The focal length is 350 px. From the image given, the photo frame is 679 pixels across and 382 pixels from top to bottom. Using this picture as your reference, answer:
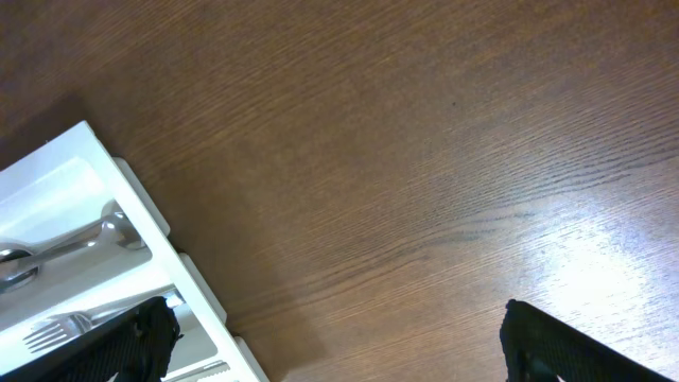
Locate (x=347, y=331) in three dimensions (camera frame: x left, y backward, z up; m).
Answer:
(-0.011, -0.346, -0.143)

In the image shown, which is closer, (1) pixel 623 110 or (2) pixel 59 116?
(1) pixel 623 110

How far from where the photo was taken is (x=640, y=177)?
0.27 m

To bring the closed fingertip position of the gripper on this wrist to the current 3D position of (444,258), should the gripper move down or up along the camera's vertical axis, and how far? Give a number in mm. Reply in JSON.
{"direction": "down", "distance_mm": 27}

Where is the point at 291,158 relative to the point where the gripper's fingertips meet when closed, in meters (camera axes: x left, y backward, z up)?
(0.040, -0.210, 0.062)

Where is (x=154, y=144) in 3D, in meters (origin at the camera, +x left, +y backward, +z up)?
(0.170, -0.321, 0.042)

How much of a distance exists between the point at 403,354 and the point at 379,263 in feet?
0.34

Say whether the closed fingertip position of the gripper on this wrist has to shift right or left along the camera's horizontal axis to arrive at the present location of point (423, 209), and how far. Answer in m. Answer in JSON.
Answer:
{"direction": "right", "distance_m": 0.076}

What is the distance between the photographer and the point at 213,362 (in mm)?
368

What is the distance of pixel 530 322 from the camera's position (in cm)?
8.2

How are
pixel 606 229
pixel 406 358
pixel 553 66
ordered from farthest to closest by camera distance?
pixel 406 358
pixel 606 229
pixel 553 66

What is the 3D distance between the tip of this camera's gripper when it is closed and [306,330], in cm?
28.2

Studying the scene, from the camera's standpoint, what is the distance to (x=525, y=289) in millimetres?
306

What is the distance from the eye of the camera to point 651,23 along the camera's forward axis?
0.24 metres

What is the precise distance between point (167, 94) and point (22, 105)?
15.6 centimetres

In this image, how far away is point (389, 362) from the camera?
1.142ft

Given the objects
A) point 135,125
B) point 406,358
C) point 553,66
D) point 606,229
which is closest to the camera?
point 553,66

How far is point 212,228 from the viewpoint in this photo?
13.21 inches

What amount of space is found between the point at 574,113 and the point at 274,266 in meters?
0.29

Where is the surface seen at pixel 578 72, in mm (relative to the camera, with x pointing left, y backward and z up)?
(-181, -255, 87)

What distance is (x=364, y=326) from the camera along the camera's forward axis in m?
0.34

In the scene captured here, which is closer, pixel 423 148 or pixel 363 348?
pixel 423 148

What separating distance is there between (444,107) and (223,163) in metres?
0.20

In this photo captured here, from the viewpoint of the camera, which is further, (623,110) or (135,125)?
(135,125)

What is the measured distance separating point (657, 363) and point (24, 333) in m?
0.64

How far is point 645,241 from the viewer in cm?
28.0

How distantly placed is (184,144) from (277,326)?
0.668 ft
